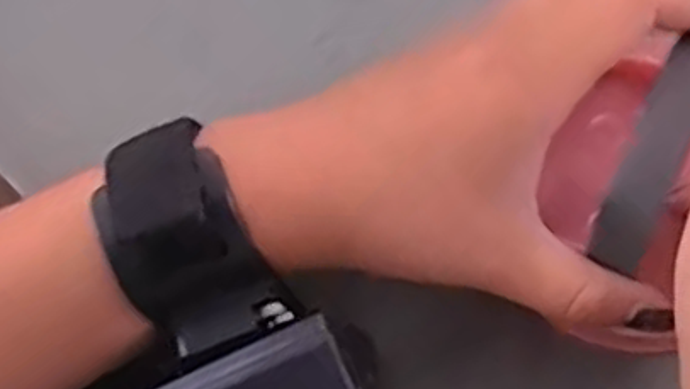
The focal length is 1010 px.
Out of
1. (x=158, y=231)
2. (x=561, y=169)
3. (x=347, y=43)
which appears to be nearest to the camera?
(x=158, y=231)

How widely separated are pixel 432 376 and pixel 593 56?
11.0 cm

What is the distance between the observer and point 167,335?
28.6 cm

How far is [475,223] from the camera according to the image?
0.876ft

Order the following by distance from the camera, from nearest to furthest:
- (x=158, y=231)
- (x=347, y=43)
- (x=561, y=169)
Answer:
(x=158, y=231), (x=561, y=169), (x=347, y=43)

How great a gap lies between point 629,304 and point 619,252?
0.57 inches

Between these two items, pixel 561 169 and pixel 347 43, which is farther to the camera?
pixel 347 43

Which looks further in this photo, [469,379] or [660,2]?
[469,379]

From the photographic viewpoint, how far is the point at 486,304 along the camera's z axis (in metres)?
0.305

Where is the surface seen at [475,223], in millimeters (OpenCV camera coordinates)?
(35, 8, 267)

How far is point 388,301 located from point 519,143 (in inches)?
2.58

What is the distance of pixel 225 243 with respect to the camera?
0.856 feet

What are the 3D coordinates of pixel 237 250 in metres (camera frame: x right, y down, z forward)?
(-0.028, 0.015, 0.265)

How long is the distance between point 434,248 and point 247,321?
0.055m

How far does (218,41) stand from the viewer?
0.348 meters

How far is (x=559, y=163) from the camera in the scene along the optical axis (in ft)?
0.979

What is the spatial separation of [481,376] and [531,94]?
0.309ft

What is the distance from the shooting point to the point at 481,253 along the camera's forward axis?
0.266 meters

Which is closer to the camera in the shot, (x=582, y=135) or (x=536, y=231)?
(x=536, y=231)

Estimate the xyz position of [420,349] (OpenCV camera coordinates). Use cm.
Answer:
(2.3, 4.7, 30.5)

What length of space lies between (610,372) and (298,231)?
0.368 feet

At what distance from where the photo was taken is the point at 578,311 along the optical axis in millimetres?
265

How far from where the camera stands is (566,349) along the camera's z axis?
0.308 metres
